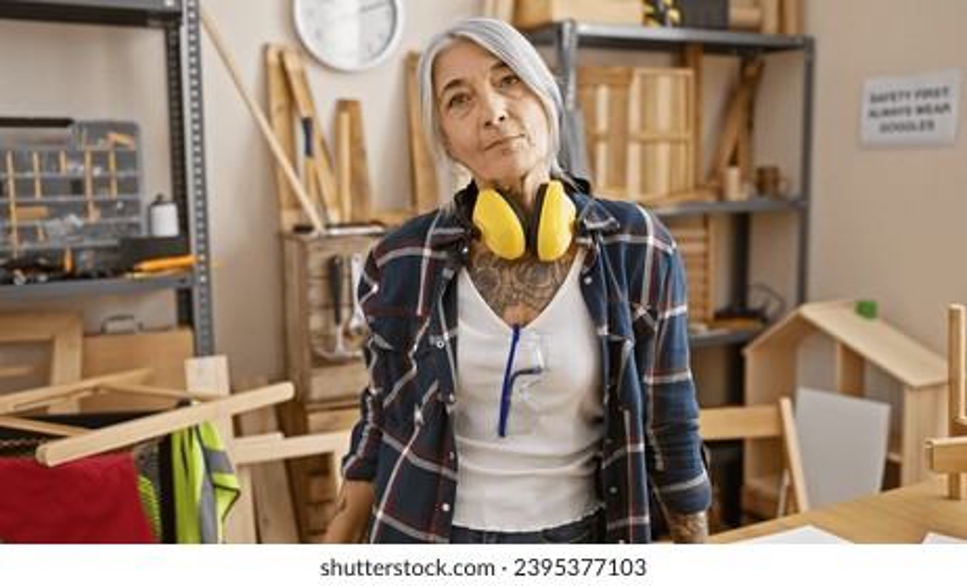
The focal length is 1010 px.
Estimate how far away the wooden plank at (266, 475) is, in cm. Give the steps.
Edges: (248, 412), (270, 543)
Real span: about 29.2 cm
Apparent span = sqrt((270 - 248)^2 + (543 - 412)^2) = 133 px
Distance = focal length * real span / apparent span = 1010 * 29.2 / 133 = 221.7 cm
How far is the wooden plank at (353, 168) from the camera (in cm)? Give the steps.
Edges: (345, 98), (357, 223)
Real span: about 29.5 cm
Apparent span = sqrt((357 - 345)^2 + (223 - 98)^2) = 126 px
Distance = focal length * real span / apparent span = 1010 * 29.5 / 126 = 236.5 cm
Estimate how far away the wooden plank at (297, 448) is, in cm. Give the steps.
Edges: (230, 451), (349, 444)
Real span: about 21.7 cm
Apparent span = sqrt((349 - 230)^2 + (451 - 444)^2) = 119 px
Distance = focal length * real span / apparent span = 1010 * 21.7 / 119 = 184.2 cm
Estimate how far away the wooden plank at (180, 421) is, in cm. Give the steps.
Edges: (35, 458), (294, 389)
Real span: about 37.7 cm
Apparent span = sqrt((294 - 35)^2 + (458 - 389)^2) = 268 px
Distance = focal length * real span / apparent span = 1010 * 37.7 / 268 = 142.1 cm
